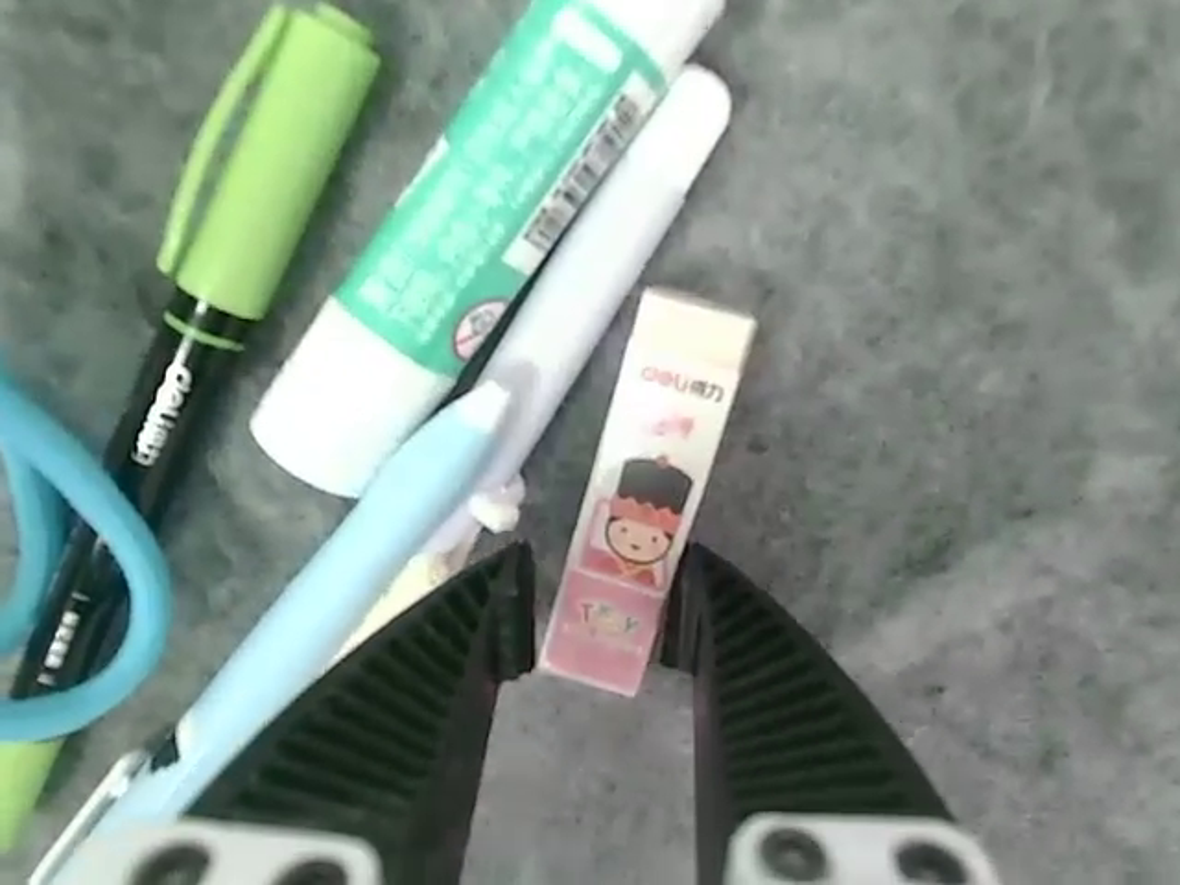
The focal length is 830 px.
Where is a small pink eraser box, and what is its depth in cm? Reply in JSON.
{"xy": [662, 443], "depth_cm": 12.3}
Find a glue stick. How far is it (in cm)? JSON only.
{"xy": [500, 240], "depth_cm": 10.9}
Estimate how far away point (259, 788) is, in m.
0.08
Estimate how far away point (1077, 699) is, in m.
0.14
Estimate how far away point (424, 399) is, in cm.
11.5
